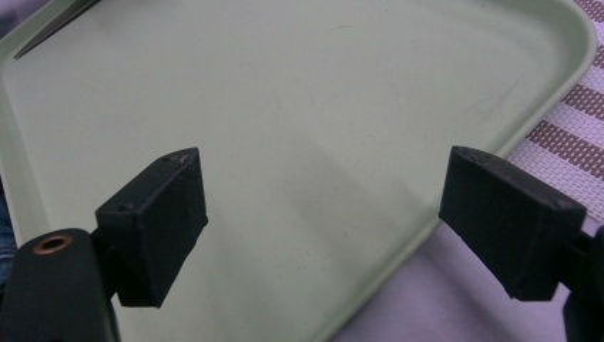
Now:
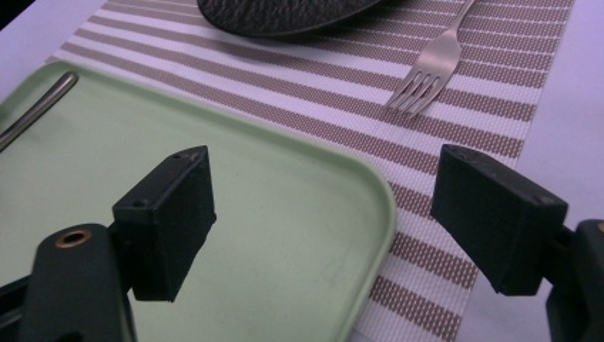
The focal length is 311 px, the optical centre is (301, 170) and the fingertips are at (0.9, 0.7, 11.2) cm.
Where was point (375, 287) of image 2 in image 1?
[536, 129]
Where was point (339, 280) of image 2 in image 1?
[495, 114]
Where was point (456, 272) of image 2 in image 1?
out of view
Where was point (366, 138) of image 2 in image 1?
out of view
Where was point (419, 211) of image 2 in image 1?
out of view
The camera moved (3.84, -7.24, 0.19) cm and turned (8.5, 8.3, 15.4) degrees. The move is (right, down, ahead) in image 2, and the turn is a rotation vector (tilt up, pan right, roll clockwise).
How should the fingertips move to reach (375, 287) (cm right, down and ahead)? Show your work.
In image 1: (536, 129)
Lens distortion: small
Without the rotation = (536, 129) rotated by (-8.5, -8.3, -15.4) degrees = (457, 128)
Shift in y = 128 − 287 = -159 px
Pixels from centre = 128 − 170 = -42 px
Depth = (focal length × move down − pixels from centre × move ahead) / shift = (311 × (-7.24) − (-42) × 0.19) / (-159) = (-2251.64 − (-7.98)) / (-159) = -2243.66 / (-159) = 14.1 cm
Right of the camera = (x − centre x) × depth / focal length = (375 − 301) × 14.1 / 311 = 3.4 cm
Down from the camera = (y − centre y) × depth / focal length = (287 − 170) × 14.1 / 311 = 5.3 cm
Offset = (right, down, depth) − fingertips = (3.4, 5.3, 14.1) − (0.9, 0.7, 11.2) = (2.5, 4.6, 2.9) cm
Between the fingers? no
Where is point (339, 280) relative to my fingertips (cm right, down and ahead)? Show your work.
In image 1: (495, 114)
Lens distortion: small
Without the rotation = (495, 114) rotated by (-8.5, -8.3, -15.4) degrees = (420, 124)
Shift in y = 124 − 280 = -156 px
Pixels from centre = 124 − 170 = -46 px
Depth = (focal length × move down − pixels from centre × move ahead) / shift = (311 × (-7.24) − (-46) × 0.19) / (-156) = (-2251.64 − (-8.74)) / (-156) = -2242.9 / (-156) = 14.4 cm
Right of the camera = (x − centre x) × depth / focal length = (339 − 301) × 14.4 / 311 = 1.8 cm
Down from the camera = (y − centre y) × depth / focal length = (280 − 170) × 14.4 / 311 = 5.1 cm
Offset = (right, down, depth) − fingertips = (1.8, 5.1, 14.4) − (0.9, 0.7, 11.2) = (0.9, 4.4, 3.2) cm
Between the fingers? no
